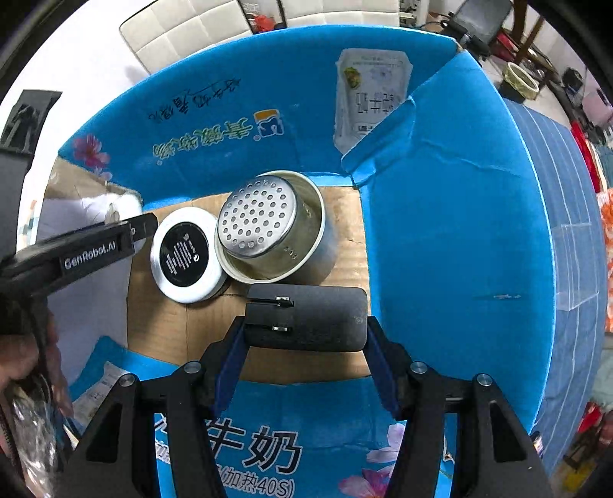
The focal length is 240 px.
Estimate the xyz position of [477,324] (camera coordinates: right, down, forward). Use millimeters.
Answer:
(74, 28, 78)

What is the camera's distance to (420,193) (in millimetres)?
110

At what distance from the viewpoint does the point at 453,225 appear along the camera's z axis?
92 millimetres

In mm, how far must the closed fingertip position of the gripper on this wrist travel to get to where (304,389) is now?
63

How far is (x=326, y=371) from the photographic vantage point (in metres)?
0.156

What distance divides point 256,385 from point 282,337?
0.094m

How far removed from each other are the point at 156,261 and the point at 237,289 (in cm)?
6.7

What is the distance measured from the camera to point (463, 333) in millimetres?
85

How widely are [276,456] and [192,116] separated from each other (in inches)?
8.22

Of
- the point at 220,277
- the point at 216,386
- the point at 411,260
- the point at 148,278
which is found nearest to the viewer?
the point at 216,386

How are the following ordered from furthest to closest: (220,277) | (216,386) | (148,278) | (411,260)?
(148,278) → (220,277) → (411,260) → (216,386)

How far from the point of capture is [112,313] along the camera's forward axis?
17.3 cm

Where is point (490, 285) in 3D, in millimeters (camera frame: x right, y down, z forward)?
(75, 10, 73)

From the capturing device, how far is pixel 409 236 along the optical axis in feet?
0.401

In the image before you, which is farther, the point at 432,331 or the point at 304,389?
the point at 304,389

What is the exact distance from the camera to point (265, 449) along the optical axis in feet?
0.369

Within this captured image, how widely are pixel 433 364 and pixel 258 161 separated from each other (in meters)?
0.161

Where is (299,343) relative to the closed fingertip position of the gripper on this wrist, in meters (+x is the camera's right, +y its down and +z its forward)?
(-0.003, -0.001, -0.032)

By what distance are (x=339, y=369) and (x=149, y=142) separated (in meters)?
0.206

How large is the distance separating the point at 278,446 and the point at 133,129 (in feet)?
0.736

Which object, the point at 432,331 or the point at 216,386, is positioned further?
the point at 432,331

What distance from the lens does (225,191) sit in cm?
17.5

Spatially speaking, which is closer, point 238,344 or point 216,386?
point 216,386

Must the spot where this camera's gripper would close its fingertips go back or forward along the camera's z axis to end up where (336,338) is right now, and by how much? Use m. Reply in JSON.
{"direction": "back", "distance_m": 0.033}

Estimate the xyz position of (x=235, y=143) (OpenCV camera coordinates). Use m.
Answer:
(-0.043, -0.073, 0.129)

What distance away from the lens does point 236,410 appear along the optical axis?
14.3cm

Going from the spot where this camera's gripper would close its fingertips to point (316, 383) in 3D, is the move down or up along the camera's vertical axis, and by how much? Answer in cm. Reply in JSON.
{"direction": "down", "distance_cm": 5.4}
